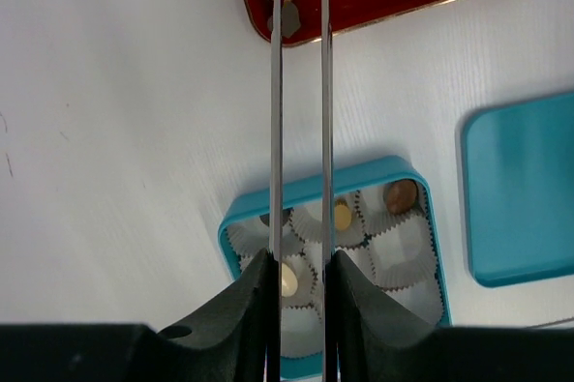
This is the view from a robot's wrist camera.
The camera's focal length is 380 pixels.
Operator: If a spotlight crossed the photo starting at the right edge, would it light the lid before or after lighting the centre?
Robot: before
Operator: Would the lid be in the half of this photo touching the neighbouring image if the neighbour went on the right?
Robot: yes
